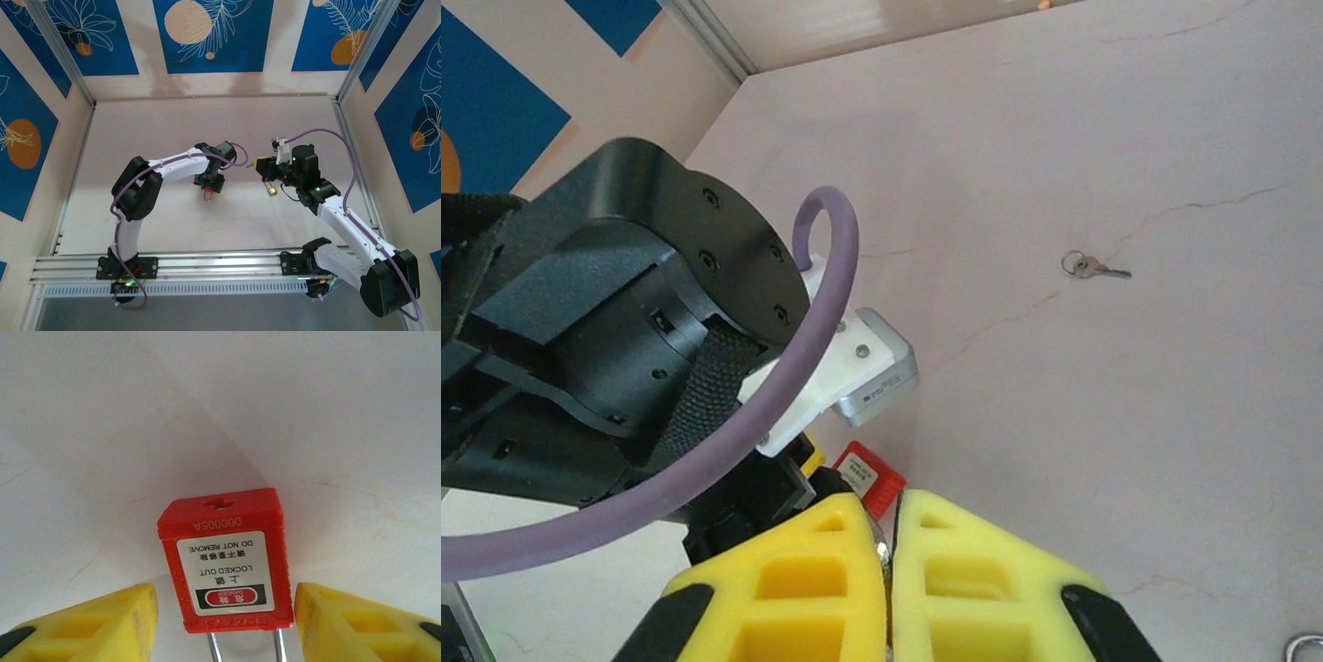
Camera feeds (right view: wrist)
The camera depth at the small key @ [1092, 267] is 33cm.
The direct distance between the point at [628, 173] and the point at [661, 173] works out to 1cm.
The depth of the point at [1159, 251] is 31cm.
